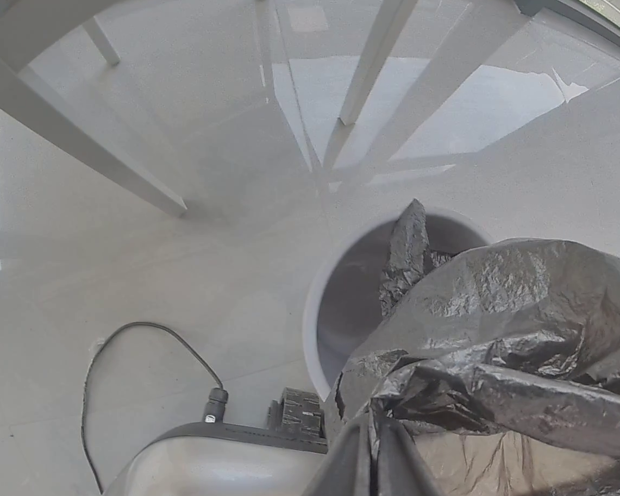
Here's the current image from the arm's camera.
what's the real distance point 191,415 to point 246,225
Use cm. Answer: Around 33 cm.
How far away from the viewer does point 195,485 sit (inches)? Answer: Maybe 8 in.
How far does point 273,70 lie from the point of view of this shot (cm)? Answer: Depth: 49 cm.
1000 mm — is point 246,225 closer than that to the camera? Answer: yes
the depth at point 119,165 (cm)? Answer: It's roughly 26 cm from the lens.
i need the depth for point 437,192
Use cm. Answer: Roughly 50 cm.
